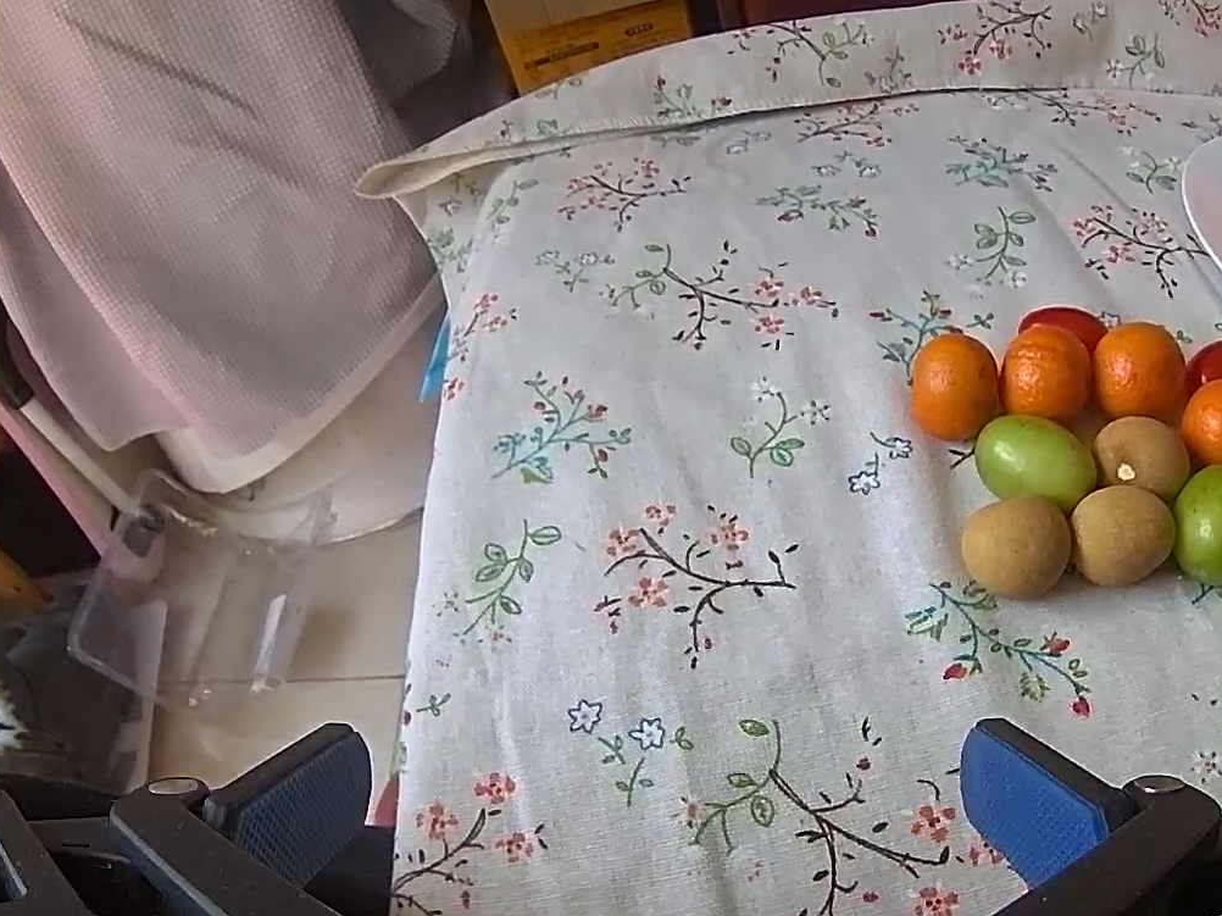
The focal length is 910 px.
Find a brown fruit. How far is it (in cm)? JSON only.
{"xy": [1016, 545], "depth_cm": 22.5}
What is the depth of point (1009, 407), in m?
0.259
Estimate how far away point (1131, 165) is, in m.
0.344
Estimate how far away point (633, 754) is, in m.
0.232
